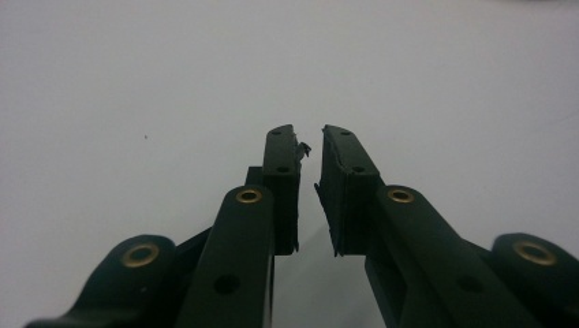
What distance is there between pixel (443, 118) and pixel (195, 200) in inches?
Just about 5.5 inches.

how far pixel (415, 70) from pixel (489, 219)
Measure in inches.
roughly 4.2 inches

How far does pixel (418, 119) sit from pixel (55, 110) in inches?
It comes to 8.6 inches.

